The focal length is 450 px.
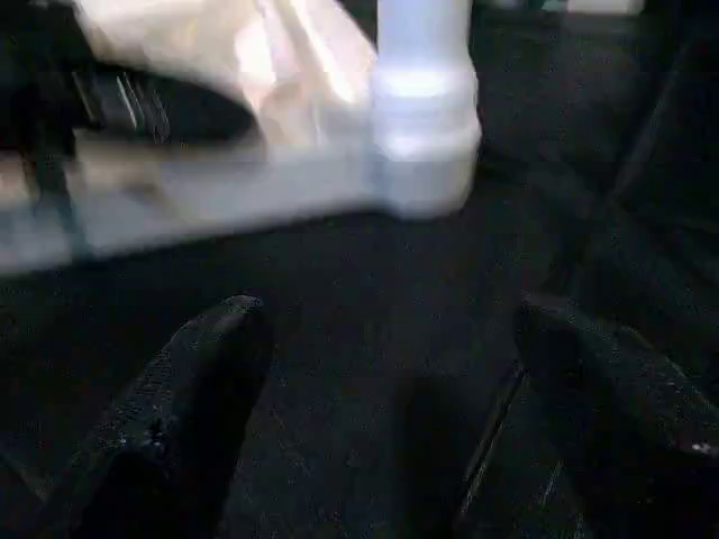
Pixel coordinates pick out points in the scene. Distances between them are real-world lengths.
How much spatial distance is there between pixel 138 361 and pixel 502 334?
163 mm

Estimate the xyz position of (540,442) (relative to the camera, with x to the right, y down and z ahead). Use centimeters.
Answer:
(6.8, 6.3, 16.4)

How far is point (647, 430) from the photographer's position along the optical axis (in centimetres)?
6.1

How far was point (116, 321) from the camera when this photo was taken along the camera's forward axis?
21.3 cm

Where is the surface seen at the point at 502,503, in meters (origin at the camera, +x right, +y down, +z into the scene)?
(0.049, 0.079, 0.150)

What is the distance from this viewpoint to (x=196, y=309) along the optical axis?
0.216 m

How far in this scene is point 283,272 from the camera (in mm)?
233

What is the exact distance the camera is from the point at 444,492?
0.151m

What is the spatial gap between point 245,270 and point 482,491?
0.504ft

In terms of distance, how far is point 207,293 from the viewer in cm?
22.4

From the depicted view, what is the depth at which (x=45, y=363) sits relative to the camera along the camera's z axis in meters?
0.196

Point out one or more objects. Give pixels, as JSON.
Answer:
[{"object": "socket", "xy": [426, 140]}]

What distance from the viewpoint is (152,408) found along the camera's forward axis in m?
0.071

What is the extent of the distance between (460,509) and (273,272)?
0.464 ft

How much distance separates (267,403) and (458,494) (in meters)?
0.080
